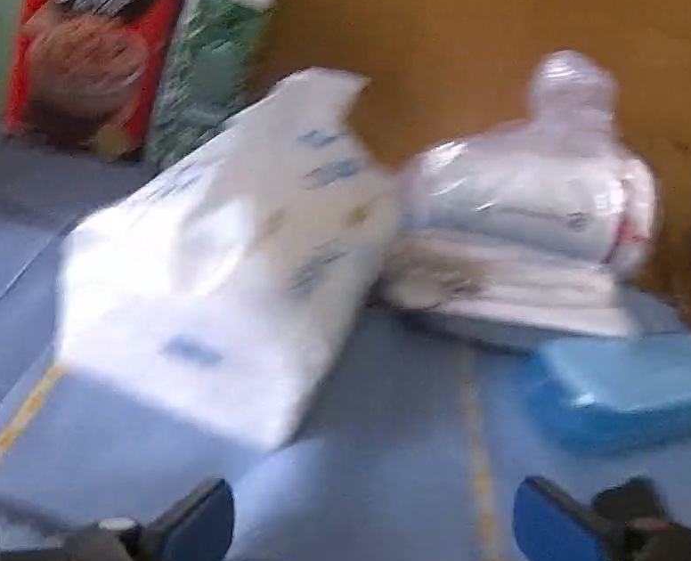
If I drew a straight line from the white tissue pack at (236,268) to the spot at (214,68), how long would it be?
0.220 meters
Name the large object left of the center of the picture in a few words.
A white bag with printed markings
does the camera sit more than 0.43 meters from the white tissue pack at (236,268)
(Y/N)
N
Estimate the distance between the camera and the red box at (107,1).
0.334 meters
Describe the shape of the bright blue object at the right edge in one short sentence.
It is a low, roughly rectangular block with rounded corners.
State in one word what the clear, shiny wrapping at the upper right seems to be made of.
Plastic
Give me the direct distance from the blue case at (637,393) to the surface at (183,484).
0.178 meters
